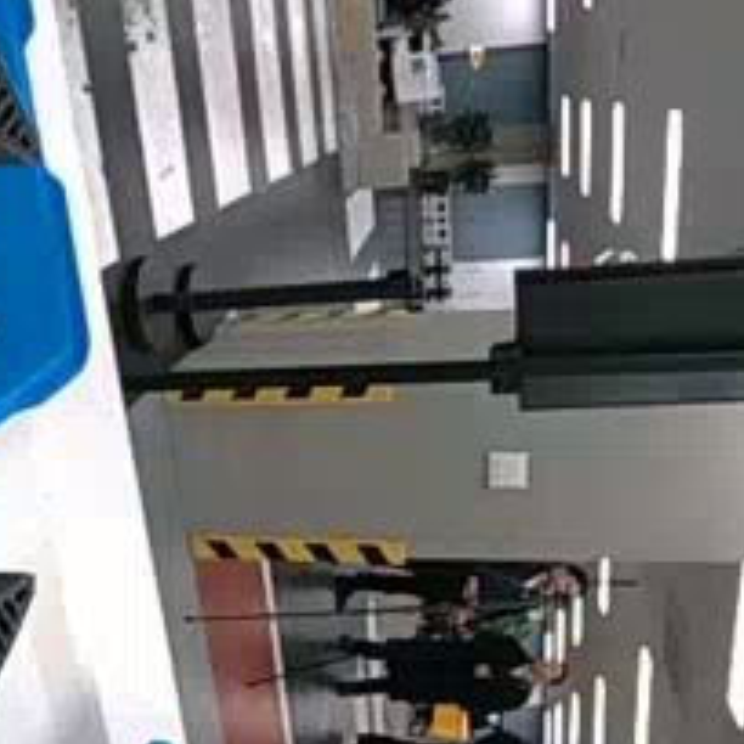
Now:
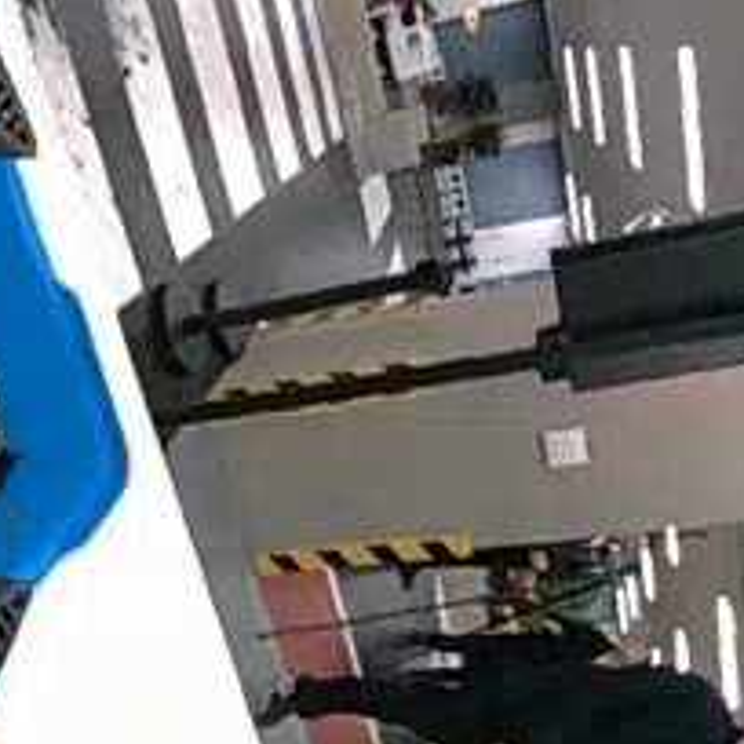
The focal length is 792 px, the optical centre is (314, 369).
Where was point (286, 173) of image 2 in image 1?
[275, 173]
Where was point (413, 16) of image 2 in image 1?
[421, 43]
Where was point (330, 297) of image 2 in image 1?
[301, 294]
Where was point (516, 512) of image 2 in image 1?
[453, 525]
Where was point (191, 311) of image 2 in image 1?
[162, 289]
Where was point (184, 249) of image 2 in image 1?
[164, 228]
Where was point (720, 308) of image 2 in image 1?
[666, 345]
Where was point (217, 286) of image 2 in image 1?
[191, 270]
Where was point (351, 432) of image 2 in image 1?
[305, 428]
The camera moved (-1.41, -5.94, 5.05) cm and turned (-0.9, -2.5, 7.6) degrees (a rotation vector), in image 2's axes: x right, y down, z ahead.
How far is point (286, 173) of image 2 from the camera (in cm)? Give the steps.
In image 1: (275, 173)
Lens distortion: small
Corrected for the turn = (275, 173) rotated by (0.9, 2.5, -7.6) degrees = (283, 165)
Parallax in y = 165 − 173 = -8 px, too small to triangulate
Estimated depth ≈ 439.4 cm
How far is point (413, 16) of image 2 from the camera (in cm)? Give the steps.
In image 1: (421, 43)
Lens distortion: small
Corrected for the turn = (421, 43) rotated by (0.9, 2.5, -7.6) degrees = (412, 13)
Parallax in y = 13 − 16 = -3 px, too small to triangulate
Estimated depth ≈ 931.5 cm
